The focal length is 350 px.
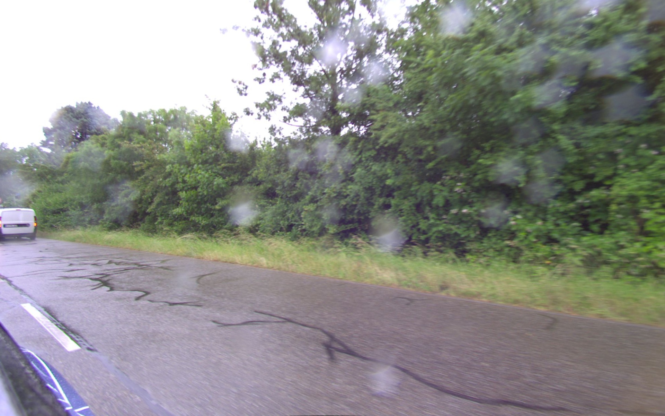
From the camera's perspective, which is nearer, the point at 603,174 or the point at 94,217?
the point at 603,174

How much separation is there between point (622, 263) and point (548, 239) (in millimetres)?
1247

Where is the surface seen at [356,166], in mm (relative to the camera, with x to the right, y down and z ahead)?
(923, -1233, 10919)

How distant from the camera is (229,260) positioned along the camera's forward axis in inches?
400

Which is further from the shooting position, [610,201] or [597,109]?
[597,109]

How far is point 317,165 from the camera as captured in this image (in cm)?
1297

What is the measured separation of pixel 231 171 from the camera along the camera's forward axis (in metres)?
16.0

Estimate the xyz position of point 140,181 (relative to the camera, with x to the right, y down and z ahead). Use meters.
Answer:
(-11.01, -1.46, 20.30)

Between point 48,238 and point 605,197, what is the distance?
26.5 meters

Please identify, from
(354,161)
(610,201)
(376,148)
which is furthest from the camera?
(376,148)

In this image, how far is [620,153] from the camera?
696 cm

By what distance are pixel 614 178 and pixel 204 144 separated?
47.2 feet

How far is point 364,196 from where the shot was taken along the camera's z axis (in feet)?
31.6

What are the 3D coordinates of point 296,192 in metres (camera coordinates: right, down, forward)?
(-1.05, -0.48, 11.84)

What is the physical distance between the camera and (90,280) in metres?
7.79

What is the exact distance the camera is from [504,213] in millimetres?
7967

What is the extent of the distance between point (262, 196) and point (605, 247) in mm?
11195

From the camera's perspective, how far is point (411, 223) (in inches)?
358

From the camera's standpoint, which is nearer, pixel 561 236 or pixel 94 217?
pixel 561 236

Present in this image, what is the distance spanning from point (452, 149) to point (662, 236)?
4145mm

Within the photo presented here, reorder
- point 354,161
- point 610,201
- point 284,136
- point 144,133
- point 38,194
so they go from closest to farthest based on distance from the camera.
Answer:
point 610,201 → point 354,161 → point 284,136 → point 144,133 → point 38,194

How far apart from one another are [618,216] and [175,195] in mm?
17505

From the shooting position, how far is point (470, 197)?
824 centimetres
